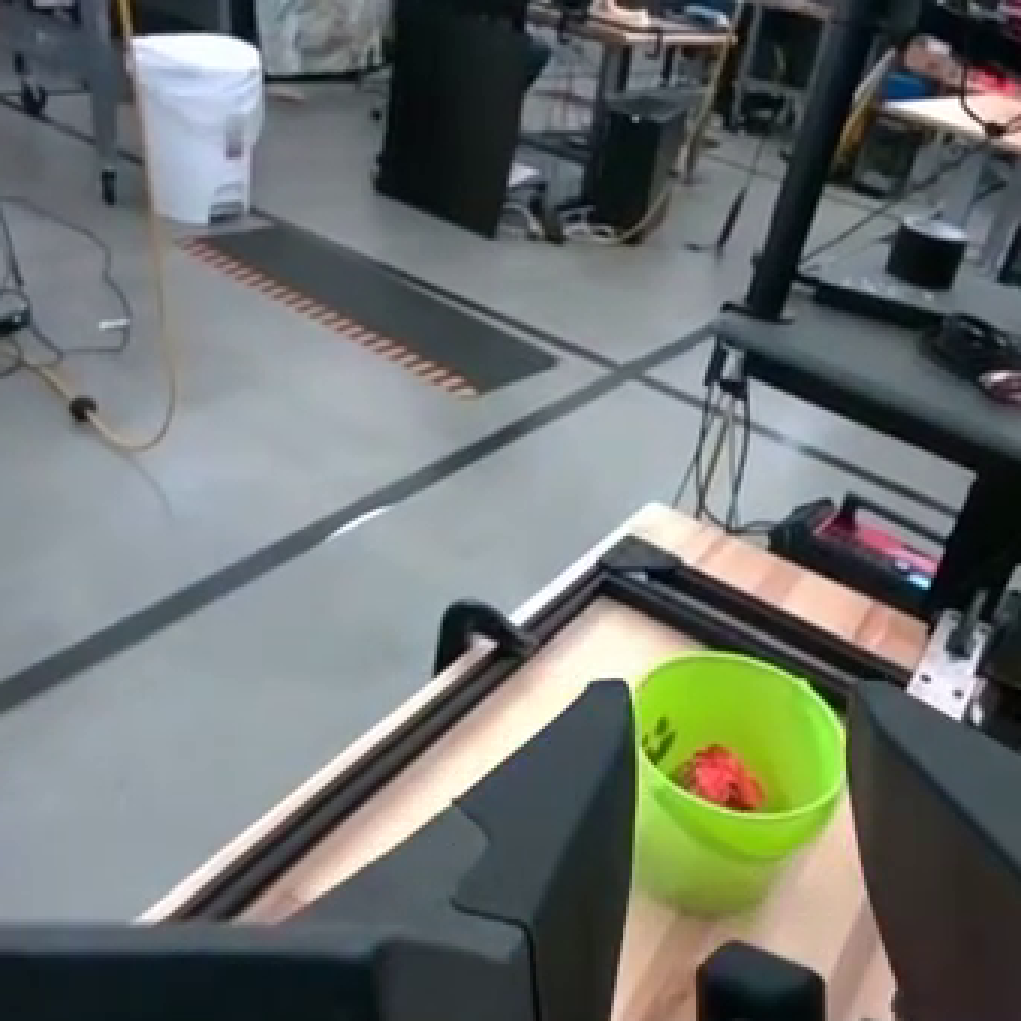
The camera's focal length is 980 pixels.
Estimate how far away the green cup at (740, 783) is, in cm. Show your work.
Actual span ≈ 16.4 cm
Edge pixels: (738, 657), (742, 907)
Span in the image = sqrt((742 - 738)^2 + (907 - 657)^2) = 250 px
Depth = focal length * actual span / span in the image = 980 * 16.4 / 250 = 64.3 cm
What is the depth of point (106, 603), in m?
1.99
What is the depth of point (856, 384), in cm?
109.6
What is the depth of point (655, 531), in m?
1.00
